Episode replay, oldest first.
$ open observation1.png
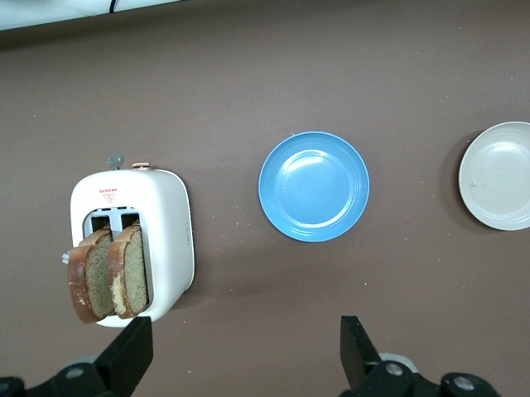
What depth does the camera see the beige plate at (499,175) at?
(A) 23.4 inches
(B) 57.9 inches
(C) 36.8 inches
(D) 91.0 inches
A

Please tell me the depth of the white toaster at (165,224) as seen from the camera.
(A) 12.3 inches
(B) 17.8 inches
B

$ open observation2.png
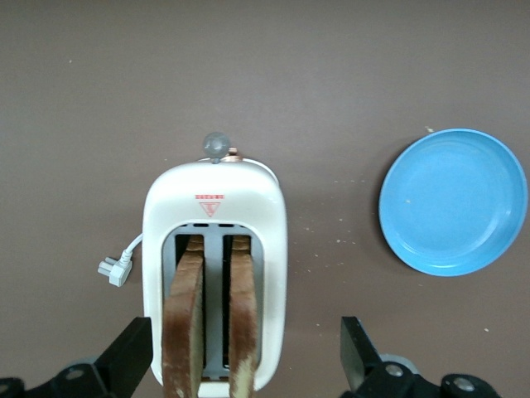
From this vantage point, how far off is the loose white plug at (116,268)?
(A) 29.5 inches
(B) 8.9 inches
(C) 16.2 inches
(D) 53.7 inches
C

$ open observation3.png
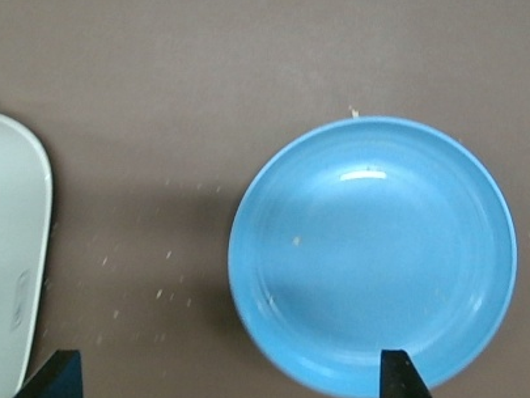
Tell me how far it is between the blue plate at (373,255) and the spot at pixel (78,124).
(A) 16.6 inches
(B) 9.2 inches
B

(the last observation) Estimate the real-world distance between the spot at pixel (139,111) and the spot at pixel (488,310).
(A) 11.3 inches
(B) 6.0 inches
A

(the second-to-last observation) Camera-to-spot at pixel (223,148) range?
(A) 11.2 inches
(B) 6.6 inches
A

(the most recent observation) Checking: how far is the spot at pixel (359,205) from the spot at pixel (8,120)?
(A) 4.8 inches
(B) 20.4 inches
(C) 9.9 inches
C

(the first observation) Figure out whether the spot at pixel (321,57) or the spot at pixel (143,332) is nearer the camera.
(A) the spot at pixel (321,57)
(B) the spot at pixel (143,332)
B

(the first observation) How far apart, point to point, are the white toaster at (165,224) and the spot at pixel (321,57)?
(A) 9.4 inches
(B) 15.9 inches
B

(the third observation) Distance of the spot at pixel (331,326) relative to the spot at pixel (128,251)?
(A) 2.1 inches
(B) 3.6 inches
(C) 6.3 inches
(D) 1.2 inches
C

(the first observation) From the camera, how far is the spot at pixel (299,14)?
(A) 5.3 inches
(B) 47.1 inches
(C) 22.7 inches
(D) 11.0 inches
C

